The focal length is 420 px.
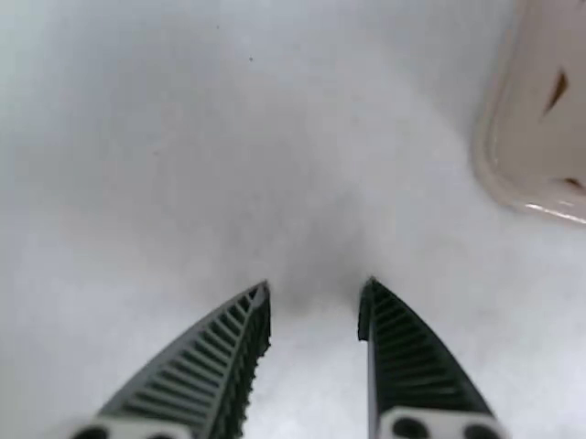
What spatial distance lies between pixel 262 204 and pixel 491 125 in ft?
0.235

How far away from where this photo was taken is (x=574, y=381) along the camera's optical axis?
13.6cm

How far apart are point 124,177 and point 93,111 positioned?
22 mm

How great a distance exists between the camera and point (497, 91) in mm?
122

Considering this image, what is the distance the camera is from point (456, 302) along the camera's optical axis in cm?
13.4

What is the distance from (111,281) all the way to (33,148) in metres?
0.048

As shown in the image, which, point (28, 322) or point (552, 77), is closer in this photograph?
point (552, 77)

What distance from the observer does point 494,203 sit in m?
0.129

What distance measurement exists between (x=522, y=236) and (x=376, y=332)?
63 mm

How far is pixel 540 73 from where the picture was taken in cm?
10.1

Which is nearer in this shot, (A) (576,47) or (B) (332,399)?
(A) (576,47)

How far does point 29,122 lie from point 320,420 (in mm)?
135

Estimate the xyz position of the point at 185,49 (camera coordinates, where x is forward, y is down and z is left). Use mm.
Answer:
(125, -49, 29)

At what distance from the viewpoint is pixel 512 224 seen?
131 millimetres

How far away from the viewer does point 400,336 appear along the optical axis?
0.101 m

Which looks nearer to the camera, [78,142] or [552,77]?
[552,77]

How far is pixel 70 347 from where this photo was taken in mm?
142

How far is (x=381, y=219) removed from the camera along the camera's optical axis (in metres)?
0.132

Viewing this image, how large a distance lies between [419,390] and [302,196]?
6.6 cm

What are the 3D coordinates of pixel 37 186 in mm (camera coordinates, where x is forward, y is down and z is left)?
(133, -9, 79)

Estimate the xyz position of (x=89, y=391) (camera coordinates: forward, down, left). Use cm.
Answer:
(14.4, 6.1, 6.7)
